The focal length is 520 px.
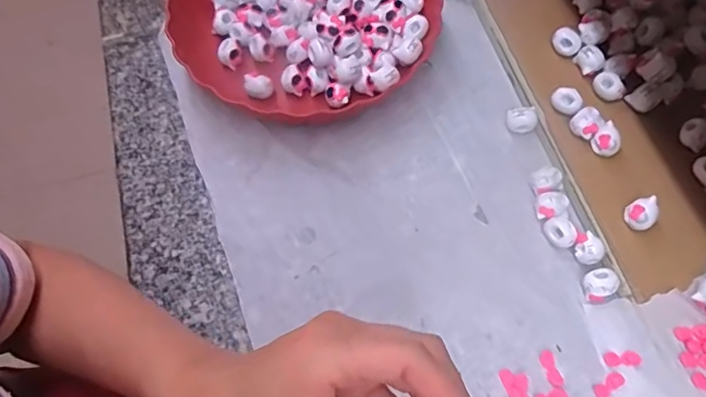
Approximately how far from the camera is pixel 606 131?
42.8 cm

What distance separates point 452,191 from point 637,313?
16.6 cm

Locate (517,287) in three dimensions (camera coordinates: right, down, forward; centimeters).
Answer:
(12.9, 7.0, 40.8)

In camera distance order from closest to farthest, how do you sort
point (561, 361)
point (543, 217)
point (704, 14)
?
point (561, 361) < point (543, 217) < point (704, 14)

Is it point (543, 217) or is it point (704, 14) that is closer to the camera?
point (543, 217)

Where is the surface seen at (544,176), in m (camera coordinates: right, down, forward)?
(0.158, -0.018, 0.429)

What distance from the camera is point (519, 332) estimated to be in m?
0.391

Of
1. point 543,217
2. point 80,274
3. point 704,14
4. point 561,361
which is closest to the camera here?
point 80,274

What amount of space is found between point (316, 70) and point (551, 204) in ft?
0.768

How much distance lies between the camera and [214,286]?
1.352 ft

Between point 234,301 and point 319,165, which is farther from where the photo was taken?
point 319,165

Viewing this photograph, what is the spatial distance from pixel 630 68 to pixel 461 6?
0.562ft

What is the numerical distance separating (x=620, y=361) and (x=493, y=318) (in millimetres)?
94

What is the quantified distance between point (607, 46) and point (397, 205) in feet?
0.812

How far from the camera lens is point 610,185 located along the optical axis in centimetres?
43.0

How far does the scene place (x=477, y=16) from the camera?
1.719ft

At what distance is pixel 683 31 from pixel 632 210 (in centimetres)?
19.6

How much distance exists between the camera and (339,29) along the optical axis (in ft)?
1.564

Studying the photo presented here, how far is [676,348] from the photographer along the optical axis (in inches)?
14.63

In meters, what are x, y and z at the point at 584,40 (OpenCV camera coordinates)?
(0.210, -0.143, 0.472)

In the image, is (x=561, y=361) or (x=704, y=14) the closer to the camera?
(x=561, y=361)

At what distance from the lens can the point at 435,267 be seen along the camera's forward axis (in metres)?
0.417

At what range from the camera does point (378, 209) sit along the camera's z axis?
17.23 inches
